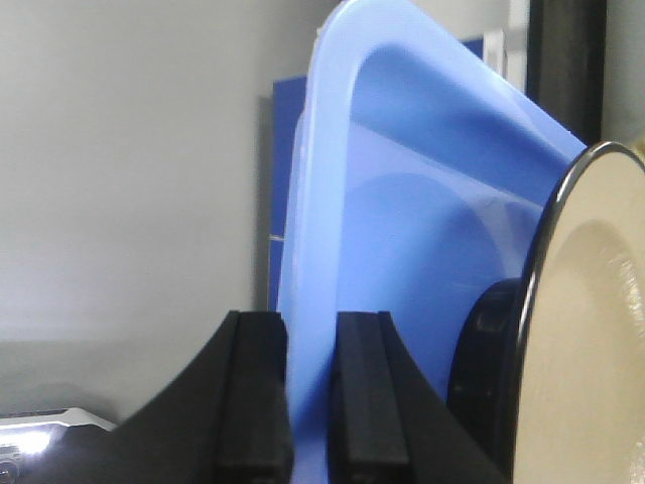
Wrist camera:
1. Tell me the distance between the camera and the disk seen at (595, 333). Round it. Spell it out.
twenty-five centimetres
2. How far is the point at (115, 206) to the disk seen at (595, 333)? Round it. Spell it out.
one hundred three centimetres
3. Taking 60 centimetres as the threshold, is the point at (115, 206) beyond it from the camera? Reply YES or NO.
YES
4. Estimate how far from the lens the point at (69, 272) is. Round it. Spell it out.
one hundred six centimetres
